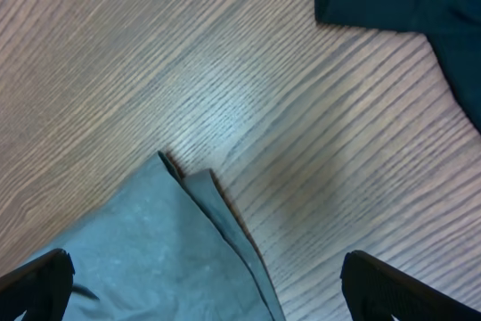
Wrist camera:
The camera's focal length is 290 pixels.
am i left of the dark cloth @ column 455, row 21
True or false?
true
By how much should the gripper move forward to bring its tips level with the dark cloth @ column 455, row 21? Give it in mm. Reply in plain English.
To be level with the dark cloth @ column 455, row 21, the gripper must still advance 160 mm.
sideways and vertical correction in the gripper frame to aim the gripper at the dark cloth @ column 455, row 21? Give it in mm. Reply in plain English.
The sideways and vertical offset from the gripper's axis to the dark cloth @ column 455, row 21 is 180 mm right and 75 mm up.
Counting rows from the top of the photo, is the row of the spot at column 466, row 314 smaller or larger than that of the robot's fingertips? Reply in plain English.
The row number is larger for the spot at column 466, row 314.
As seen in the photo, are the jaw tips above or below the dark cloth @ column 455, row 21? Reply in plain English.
The jaw tips appear below the dark cloth @ column 455, row 21 in the photo.
